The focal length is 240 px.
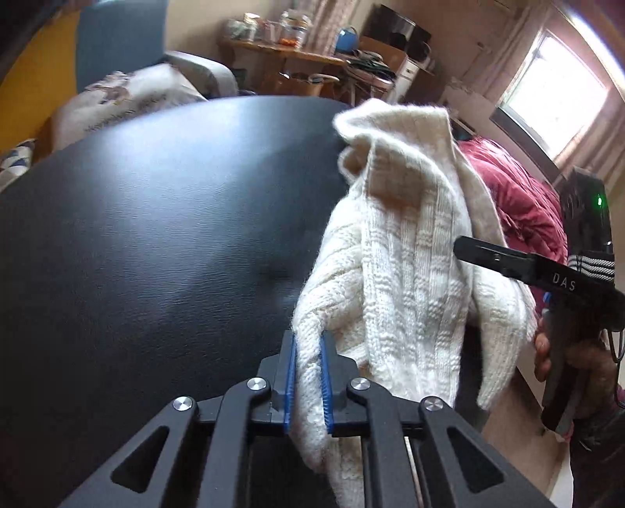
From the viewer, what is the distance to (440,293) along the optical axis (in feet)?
0.523

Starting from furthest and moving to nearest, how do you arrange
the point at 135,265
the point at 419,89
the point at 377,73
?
the point at 419,89
the point at 377,73
the point at 135,265

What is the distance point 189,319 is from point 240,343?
3.4 cm

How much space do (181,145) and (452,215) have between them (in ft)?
0.908

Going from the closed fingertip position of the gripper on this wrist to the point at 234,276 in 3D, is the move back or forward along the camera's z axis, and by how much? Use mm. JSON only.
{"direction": "forward", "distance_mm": 24}

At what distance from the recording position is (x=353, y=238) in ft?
0.508

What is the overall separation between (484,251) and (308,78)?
119.0 cm

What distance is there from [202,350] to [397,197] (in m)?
0.189

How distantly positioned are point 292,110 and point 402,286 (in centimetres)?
33.2

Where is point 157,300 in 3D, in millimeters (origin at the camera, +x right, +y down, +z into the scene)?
(-95, 18, 130)

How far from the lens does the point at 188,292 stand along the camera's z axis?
0.457 feet

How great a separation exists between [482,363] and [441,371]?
6.5 centimetres

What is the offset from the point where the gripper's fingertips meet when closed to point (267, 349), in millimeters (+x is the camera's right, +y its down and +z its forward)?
(-24, 12, 7)

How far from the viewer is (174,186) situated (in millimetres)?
178

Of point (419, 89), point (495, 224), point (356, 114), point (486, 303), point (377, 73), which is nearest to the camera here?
point (486, 303)

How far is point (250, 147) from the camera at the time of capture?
23.6 cm

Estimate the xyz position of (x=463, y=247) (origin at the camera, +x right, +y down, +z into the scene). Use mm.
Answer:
(125, -20, 163)

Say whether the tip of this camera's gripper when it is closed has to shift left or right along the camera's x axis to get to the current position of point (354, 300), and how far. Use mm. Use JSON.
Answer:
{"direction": "right", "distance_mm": 26}

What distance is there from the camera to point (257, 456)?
10.2 centimetres

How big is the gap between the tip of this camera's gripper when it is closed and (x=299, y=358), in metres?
0.026

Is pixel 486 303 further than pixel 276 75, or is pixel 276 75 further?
pixel 276 75

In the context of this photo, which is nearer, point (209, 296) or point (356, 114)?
point (209, 296)

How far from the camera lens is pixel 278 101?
0.332 meters

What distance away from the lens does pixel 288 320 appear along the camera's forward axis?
15.1 centimetres

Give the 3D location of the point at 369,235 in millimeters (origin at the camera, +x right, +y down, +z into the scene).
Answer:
(43, -25, 160)

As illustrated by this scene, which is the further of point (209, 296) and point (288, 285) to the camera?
point (288, 285)

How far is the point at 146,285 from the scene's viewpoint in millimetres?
131
